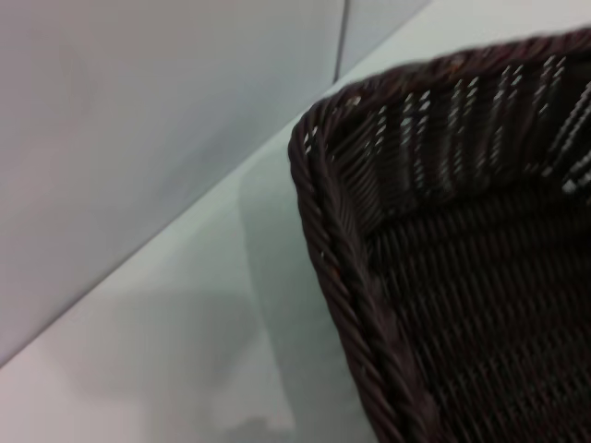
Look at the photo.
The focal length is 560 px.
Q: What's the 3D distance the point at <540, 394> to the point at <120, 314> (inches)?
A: 13.5 inches.
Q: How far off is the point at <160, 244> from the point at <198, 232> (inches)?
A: 1.3 inches.
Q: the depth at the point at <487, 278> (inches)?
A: 19.3 inches.
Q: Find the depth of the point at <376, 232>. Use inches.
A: 19.7 inches.
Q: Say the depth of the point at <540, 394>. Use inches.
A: 17.6 inches.
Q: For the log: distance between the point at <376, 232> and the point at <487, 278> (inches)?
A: 4.0 inches.
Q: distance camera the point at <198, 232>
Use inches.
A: 19.7 inches.
